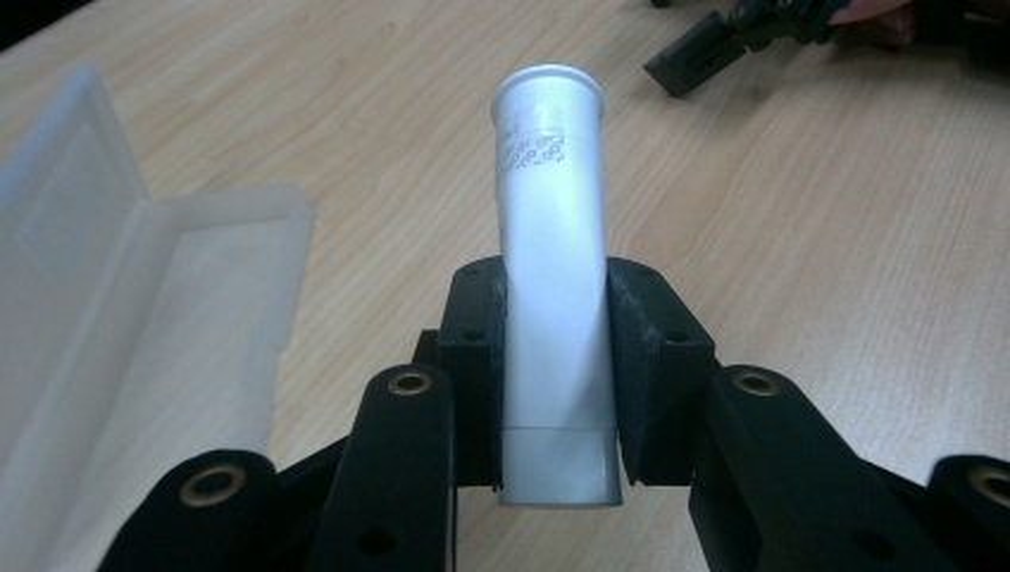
Find the true width of the white tube at (558,423). Answer: 1.8 centimetres
How far away from the viewer does the white tube at (558,423) sit? Answer: 8.9 centimetres
